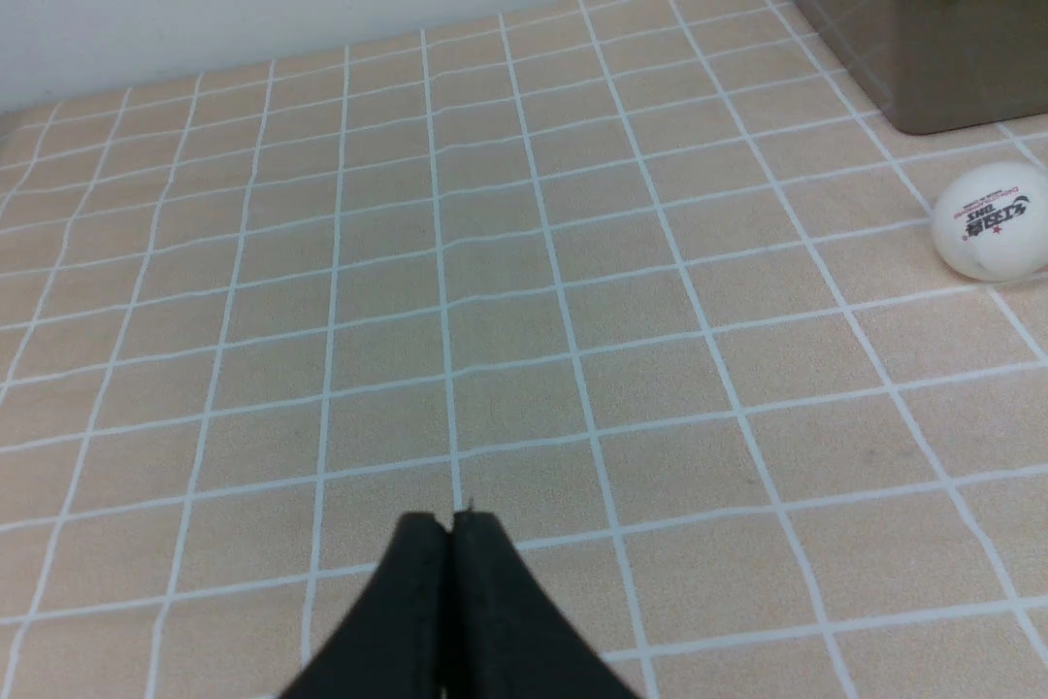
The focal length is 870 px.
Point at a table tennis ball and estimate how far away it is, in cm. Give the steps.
Pixel: (990, 216)
Edge pixels: (989, 164), (989, 281)
Apparent size = 281 − 164 = 117 px
Actual size ≈ 3.8 cm
Depth = focal length × actual size / apparent size = 870 × 3.8 / 117 = 28.3 cm
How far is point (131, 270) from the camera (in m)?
0.416
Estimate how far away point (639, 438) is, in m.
0.277
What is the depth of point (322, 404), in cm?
32.4
